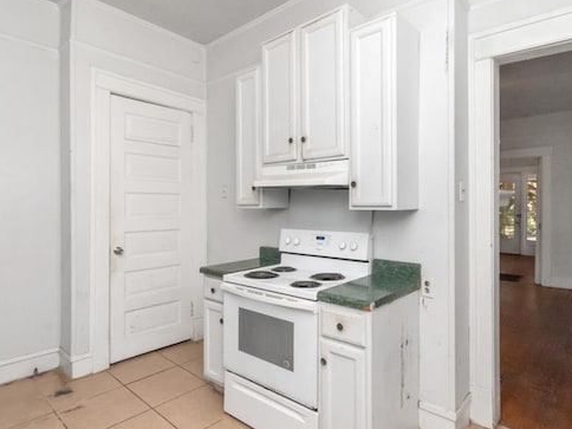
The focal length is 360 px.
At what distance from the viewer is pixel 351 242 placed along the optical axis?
88.0 inches

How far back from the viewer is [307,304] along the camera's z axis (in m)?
1.75

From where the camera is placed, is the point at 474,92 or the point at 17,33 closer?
the point at 474,92

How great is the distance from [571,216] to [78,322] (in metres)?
6.58

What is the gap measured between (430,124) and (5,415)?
3.03m

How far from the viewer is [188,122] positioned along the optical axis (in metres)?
3.36

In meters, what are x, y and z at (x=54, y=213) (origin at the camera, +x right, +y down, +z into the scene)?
(-1.78, -0.01, 2.81)

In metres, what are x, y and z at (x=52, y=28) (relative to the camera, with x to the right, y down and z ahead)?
(-1.77, -1.41, 2.79)

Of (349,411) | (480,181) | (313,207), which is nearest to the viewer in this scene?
(349,411)

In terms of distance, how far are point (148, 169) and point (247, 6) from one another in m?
1.54

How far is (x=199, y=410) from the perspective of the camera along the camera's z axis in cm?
223

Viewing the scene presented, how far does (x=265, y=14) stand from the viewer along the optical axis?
2.90 metres

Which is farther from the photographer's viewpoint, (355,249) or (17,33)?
(17,33)

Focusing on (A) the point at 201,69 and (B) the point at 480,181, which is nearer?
(B) the point at 480,181

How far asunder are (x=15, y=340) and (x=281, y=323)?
2.11 metres

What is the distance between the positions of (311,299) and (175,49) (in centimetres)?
266

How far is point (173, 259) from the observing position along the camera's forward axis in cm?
326

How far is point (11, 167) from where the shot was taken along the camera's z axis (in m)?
2.61

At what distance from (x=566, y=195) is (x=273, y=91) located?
5.46m

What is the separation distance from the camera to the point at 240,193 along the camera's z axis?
107 inches

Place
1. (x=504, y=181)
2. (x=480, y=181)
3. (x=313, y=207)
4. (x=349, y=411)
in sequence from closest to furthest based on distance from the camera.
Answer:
(x=349, y=411)
(x=480, y=181)
(x=313, y=207)
(x=504, y=181)

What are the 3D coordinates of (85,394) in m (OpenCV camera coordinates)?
(-1.35, 1.21, 2.45)

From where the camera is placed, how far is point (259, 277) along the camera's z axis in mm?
2193
